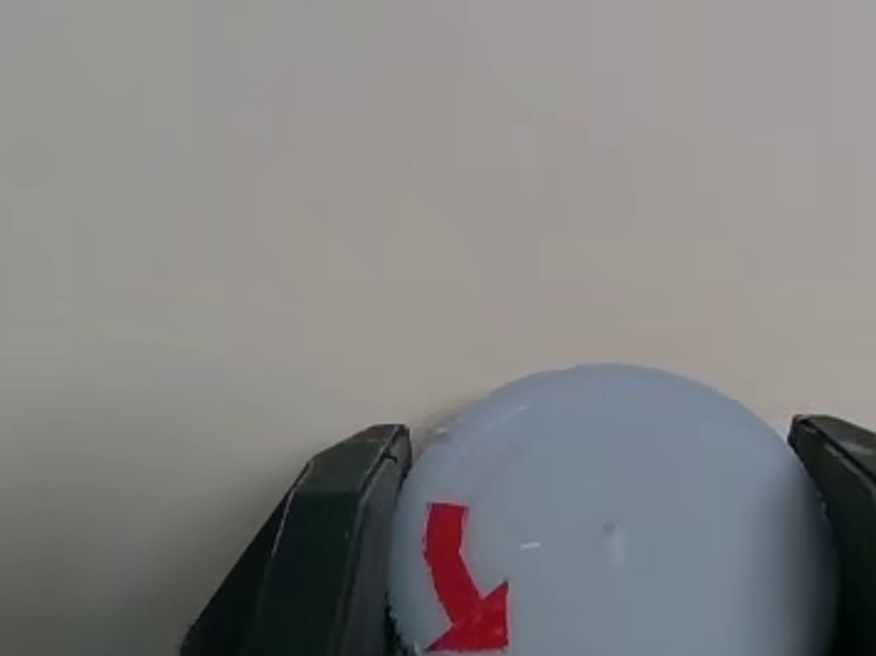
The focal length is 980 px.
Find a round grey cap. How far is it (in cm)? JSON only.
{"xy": [613, 573], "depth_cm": 10.1}
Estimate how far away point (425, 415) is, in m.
0.139
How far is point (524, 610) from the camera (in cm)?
10.0
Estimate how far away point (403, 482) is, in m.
0.112
